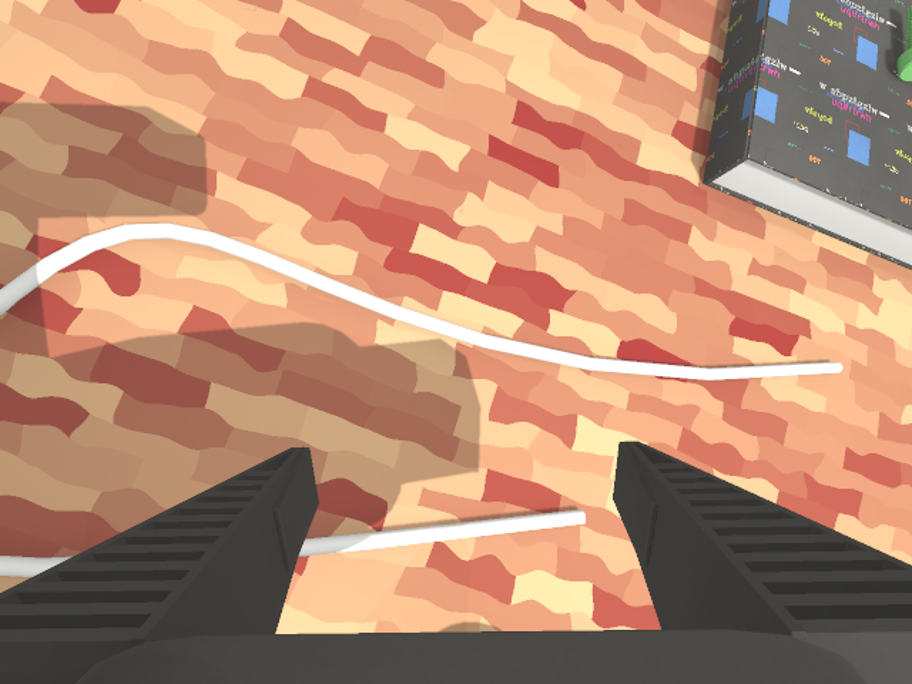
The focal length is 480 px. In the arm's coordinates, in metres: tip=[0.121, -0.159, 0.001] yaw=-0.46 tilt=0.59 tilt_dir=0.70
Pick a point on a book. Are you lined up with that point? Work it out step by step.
Book: at (818, 118)
Where the gripper would land: (424, 455)
Offset right in the image ~ 0.169 m
Offset up in the image ~ 0.137 m
Image right, in the arm's axes = (cos(yaw), sin(yaw)) = (cos(-0.46), sin(-0.46)) = (0.896, -0.444)
Image up, in the arm's axes = (-sin(yaw), cos(yaw)) = (0.444, 0.896)
Move = offset right * image right + offset up * image up = 0.169 * (0.896, -0.444) + 0.137 * (0.444, 0.896) = (0.212, 0.048) m
Target = tip + move = (0.121, -0.159) + (0.212, 0.048) = (0.333, -0.111) m
Distance to move = sqrt(0.212**2 + 0.048**2) = 0.217 m
Lined up (within 0.02 m)? 0.217 >= 0.02, so no
